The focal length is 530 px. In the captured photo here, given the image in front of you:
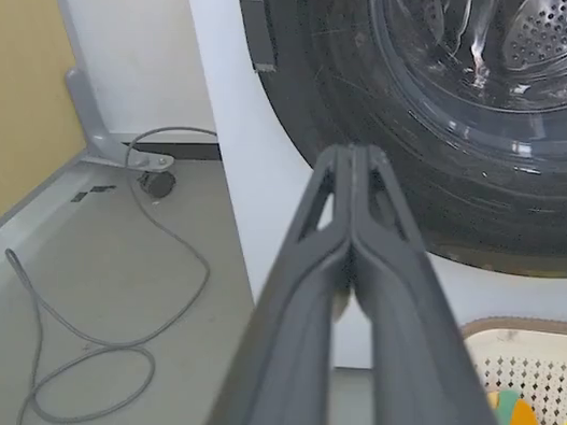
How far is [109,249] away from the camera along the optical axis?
102.0 centimetres

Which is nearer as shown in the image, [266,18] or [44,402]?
[266,18]

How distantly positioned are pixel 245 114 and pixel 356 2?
0.15 m

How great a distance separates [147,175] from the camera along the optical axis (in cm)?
113.4

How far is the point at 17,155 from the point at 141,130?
26.7 centimetres

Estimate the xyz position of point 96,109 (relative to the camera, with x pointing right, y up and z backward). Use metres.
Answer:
(-0.398, 0.223, -1.173)

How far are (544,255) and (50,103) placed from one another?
3.143ft

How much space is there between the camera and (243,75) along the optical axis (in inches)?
18.22

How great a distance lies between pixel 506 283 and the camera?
1.757ft

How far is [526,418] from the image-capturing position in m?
0.53

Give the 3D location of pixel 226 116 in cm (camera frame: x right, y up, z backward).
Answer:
(-5.3, 8.9, -49.6)

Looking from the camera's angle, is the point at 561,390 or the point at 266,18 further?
the point at 561,390

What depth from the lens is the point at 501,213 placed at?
0.45 metres

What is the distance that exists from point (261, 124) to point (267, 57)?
0.293 ft

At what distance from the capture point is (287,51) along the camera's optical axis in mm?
411

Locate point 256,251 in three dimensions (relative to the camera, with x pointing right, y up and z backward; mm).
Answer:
(-28, -41, -593)

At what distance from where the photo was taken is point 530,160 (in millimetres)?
458

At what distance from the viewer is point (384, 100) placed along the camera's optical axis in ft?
1.47

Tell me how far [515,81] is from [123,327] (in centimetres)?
67.3

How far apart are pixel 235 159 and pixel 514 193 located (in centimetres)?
26.5

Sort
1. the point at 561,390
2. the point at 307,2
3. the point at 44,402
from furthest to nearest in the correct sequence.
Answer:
1. the point at 44,402
2. the point at 561,390
3. the point at 307,2

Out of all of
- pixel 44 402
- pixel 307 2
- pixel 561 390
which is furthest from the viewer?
pixel 44 402
